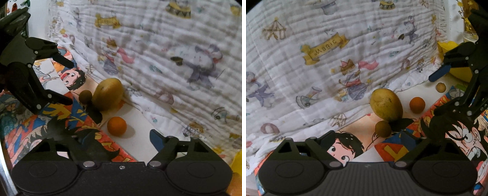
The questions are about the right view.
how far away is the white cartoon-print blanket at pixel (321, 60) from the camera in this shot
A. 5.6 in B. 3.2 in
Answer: A. 5.6 in
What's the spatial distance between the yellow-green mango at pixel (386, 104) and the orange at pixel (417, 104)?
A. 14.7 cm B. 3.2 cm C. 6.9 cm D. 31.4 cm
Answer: C. 6.9 cm
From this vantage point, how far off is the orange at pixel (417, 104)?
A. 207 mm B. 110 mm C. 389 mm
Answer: A. 207 mm
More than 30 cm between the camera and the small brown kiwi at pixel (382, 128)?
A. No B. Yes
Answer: A. No
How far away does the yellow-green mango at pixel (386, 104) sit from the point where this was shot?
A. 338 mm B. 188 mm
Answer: B. 188 mm
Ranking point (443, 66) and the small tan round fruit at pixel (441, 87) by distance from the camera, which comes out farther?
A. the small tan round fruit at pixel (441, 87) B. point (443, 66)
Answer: A. the small tan round fruit at pixel (441, 87)
